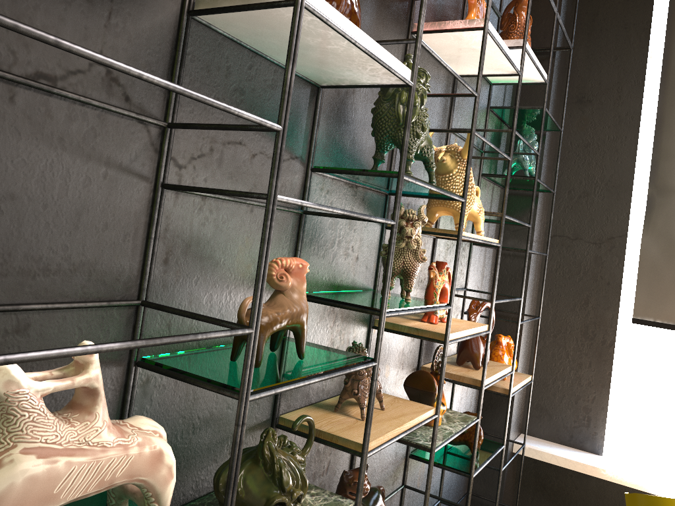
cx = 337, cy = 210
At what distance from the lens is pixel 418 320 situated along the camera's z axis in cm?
208

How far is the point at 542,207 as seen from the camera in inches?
130

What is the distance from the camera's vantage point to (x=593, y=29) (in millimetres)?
3430

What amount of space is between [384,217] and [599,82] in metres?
2.12

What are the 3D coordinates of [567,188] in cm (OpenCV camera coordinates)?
(134, -13, 341)

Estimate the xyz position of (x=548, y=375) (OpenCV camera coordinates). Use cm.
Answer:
(122, 95, 335)

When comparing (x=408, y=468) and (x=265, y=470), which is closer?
(x=265, y=470)

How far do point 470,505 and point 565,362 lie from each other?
947mm

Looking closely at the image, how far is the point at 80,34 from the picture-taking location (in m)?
0.94

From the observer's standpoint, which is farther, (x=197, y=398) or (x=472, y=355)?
(x=472, y=355)

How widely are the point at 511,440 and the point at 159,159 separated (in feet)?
8.91

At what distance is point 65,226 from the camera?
94cm

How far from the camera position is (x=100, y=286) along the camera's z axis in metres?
1.01

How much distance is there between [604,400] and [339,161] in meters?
2.42

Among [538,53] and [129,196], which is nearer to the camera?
[129,196]

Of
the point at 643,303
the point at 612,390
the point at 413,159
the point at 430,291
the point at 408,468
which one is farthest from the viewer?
the point at 612,390

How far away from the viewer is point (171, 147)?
111 cm

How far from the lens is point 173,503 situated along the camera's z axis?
4.01ft

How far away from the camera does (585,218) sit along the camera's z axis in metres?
3.35

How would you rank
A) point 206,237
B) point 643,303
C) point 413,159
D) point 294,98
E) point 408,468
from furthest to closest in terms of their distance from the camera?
point 643,303
point 408,468
point 413,159
point 294,98
point 206,237

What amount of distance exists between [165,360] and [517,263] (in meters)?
2.49

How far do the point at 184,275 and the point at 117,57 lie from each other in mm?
439

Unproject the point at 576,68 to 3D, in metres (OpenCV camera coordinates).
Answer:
(1.42, -0.85, 3.45)
